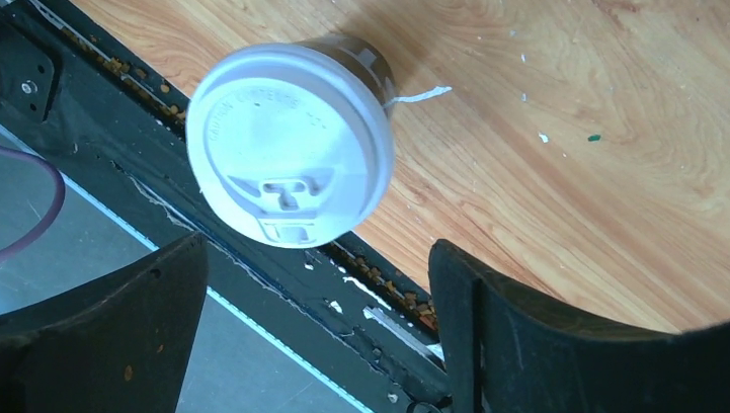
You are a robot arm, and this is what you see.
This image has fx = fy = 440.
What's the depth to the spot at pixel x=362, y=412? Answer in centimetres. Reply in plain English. I'd say 43.0 cm.
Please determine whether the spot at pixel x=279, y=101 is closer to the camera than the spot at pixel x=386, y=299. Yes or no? yes
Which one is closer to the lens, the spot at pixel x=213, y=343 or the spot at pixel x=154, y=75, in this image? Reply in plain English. That would be the spot at pixel x=154, y=75.
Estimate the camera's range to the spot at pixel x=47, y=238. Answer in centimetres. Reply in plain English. 42.5 cm or so.
